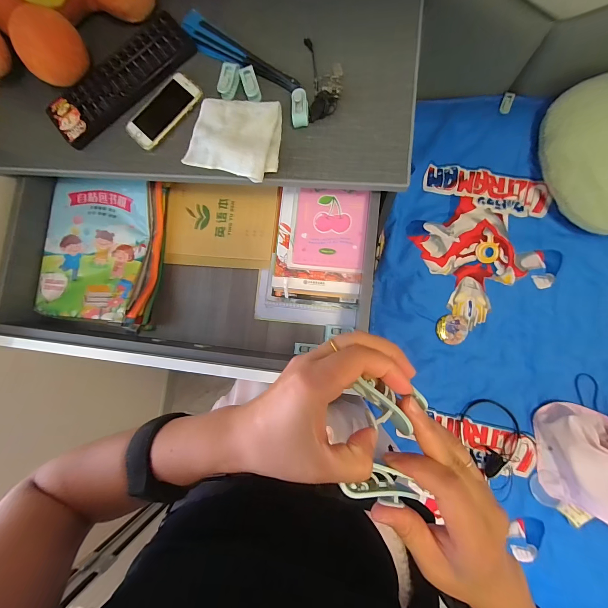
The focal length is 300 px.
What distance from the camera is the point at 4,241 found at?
583 mm

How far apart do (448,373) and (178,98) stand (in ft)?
2.59

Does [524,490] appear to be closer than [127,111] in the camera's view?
No

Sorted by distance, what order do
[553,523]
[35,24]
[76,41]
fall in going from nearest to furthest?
[35,24] < [76,41] < [553,523]

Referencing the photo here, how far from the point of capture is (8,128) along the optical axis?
21.99 inches

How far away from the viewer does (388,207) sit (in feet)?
2.42

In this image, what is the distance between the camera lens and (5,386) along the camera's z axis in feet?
2.04

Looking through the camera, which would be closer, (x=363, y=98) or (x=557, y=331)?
(x=363, y=98)

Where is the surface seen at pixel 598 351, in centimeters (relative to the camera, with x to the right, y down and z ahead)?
(67.5, 10.8, 68.4)

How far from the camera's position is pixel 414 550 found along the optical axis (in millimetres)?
191

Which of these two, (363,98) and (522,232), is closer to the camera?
(363,98)

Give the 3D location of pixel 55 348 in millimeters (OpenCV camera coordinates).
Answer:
(-583, 104, 701)

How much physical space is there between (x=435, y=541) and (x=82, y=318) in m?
0.67

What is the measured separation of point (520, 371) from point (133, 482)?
80.1 cm

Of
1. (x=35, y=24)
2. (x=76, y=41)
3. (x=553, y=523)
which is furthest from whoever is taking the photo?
(x=553, y=523)

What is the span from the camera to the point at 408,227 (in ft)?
2.41

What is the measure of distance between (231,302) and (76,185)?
1.410ft

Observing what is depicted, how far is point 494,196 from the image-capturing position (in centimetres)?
73.8

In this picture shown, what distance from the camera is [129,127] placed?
1.700 feet

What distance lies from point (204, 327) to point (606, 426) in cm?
88.8

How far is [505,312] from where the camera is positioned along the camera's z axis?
2.351ft

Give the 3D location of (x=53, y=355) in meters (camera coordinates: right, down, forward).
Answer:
(-0.587, 0.120, 0.698)

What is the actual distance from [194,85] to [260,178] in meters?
0.22
